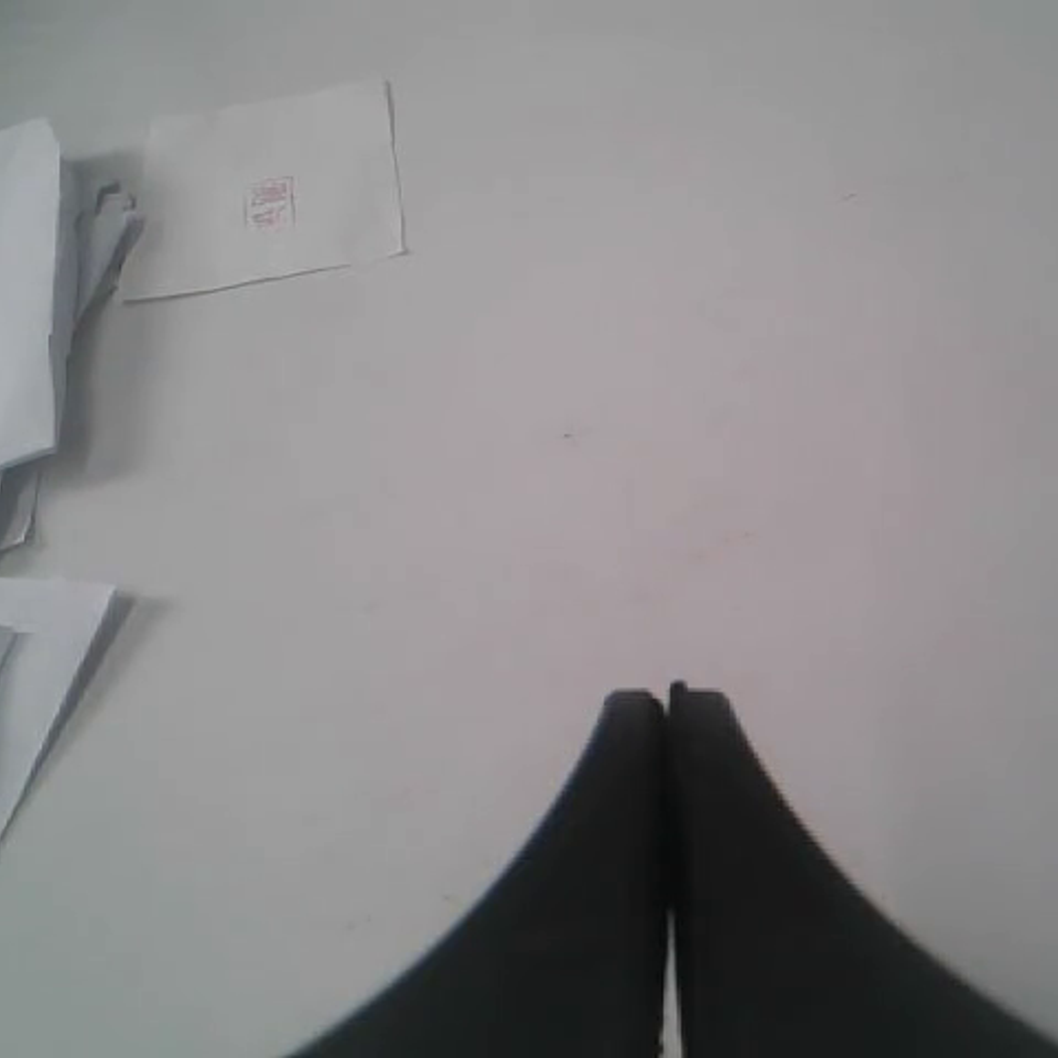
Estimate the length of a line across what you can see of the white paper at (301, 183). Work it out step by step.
Real size ≈ 8.4 cm
Edges: (147, 211), (394, 167)
Size in pixels = sqrt((394 - 147)^2 + (211 - 167)^2) = 251 px
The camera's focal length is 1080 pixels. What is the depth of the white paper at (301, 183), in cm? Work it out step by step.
Depth = focal length * real size / size in pixels = 1080 * 8.4 / 251 = 36.1 cm
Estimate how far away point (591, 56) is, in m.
0.416
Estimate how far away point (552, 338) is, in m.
0.330
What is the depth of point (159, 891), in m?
0.229
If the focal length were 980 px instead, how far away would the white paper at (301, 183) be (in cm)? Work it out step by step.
Depth = focal length * real size / size in pixels = 980 * 8.4 / 251 = 32.8 cm
